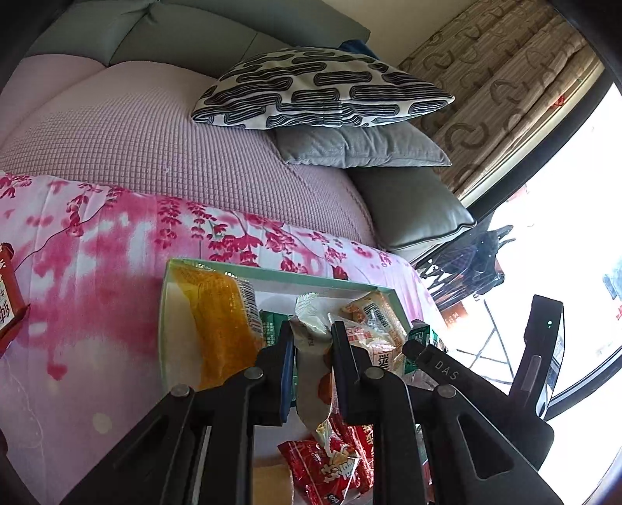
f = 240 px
<question>how far away is the pale snack wrapper @ (311, 373) from the camera in this shot
I need it in m. Just the number.</question>
<answer>0.104</answer>
<question>how far away is the surface at (325, 192) from the camera in this shot
I need it in m. Just the number.</question>
<answer>0.408</answer>
<question>how far away is the surface at (463, 140) from the camera in this shot
I need it in m. Just the number.</question>
<answer>0.634</answer>
<question>how far away is the surface at (333, 230) from the camera in this shot
I need it in m. Just the number.</question>
<answer>0.391</answer>
<question>how far away is the surface at (175, 358) from the camera in this shot
I need it in m. Just the number.</question>
<answer>0.119</answer>
<question>how far away is the surface at (134, 199) from the camera in this shot
I need it in m. Just the number.</question>
<answer>0.176</answer>
<question>I want to know how far the surface at (333, 230) is from the pale snack wrapper @ (311, 373). I need it in m. Just the number.</question>
<answer>0.310</answer>
